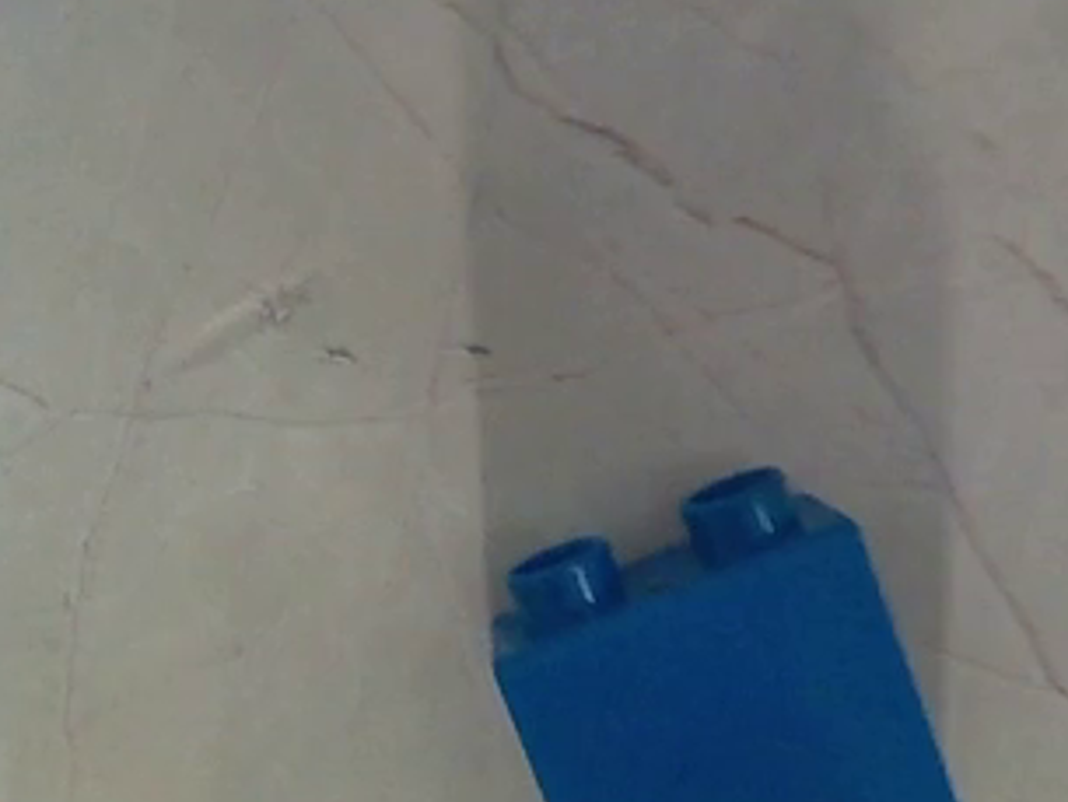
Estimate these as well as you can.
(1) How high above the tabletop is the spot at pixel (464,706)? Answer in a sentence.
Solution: Its height is 0 centimeters.
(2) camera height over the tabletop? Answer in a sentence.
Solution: It's 12 centimeters up.
